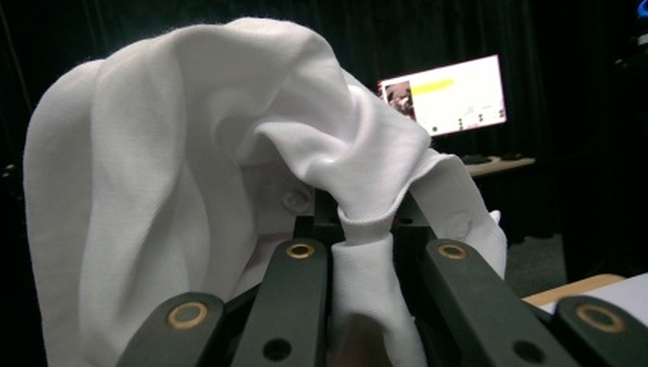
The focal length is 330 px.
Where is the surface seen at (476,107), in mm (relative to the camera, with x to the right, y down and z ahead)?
(806, -404, 1755)

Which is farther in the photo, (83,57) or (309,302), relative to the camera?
(83,57)

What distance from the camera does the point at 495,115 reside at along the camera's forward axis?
1.75 meters

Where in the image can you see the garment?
(190, 175)

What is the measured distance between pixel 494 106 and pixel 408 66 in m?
0.60

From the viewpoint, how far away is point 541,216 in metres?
2.38

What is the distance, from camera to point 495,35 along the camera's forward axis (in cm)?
213.2

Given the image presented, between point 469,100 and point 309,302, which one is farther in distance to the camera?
point 469,100

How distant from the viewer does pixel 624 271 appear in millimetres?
1289

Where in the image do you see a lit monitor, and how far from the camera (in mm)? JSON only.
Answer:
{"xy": [450, 95], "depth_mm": 1755}

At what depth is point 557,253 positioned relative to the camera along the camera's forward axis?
2.16m

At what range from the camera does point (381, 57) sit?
204.4 centimetres

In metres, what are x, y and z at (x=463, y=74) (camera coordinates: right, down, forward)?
(0.728, -0.572, 1.722)

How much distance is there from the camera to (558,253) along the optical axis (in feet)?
7.07

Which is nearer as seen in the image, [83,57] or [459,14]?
[83,57]

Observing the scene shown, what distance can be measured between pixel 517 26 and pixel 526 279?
1603mm

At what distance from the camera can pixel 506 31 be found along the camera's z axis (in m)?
2.14

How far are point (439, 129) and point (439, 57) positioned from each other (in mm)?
620

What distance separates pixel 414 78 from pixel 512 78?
89.3 cm
